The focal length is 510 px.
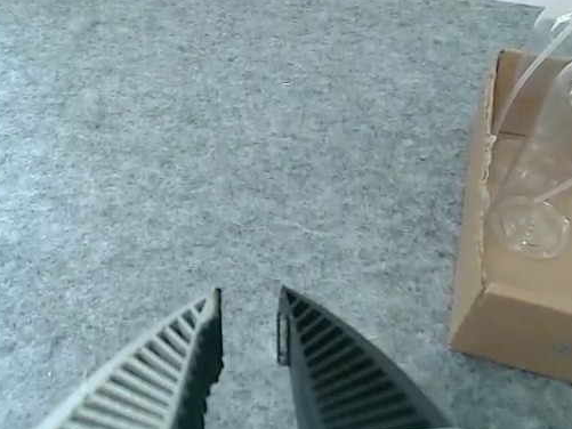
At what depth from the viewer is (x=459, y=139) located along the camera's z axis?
0.31m

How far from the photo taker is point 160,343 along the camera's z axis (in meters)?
0.10

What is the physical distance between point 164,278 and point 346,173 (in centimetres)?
11.3

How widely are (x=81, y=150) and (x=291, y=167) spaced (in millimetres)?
118

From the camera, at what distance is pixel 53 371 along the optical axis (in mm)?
213

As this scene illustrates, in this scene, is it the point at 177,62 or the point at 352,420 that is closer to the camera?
the point at 352,420

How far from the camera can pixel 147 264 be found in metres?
0.24

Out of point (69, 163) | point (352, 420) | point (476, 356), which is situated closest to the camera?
point (352, 420)

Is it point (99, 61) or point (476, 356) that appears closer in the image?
point (476, 356)

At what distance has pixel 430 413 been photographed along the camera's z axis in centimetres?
8.2

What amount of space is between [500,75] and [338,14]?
139 millimetres

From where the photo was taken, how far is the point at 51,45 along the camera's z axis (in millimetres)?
352

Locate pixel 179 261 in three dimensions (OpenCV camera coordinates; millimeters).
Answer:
(-50, 22, 242)

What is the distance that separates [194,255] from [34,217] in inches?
3.41

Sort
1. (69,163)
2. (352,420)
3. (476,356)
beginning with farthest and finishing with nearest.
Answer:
(69,163) → (476,356) → (352,420)

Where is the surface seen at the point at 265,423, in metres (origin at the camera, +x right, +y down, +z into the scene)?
(-0.008, 0.081, 0.199)

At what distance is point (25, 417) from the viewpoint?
203 mm

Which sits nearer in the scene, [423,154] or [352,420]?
[352,420]

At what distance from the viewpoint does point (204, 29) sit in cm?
36.7

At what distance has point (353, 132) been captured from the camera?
0.997 ft

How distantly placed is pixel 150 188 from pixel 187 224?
0.03 m

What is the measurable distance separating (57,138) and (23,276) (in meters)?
0.09

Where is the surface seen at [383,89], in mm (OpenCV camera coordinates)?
(63, -81, 337)
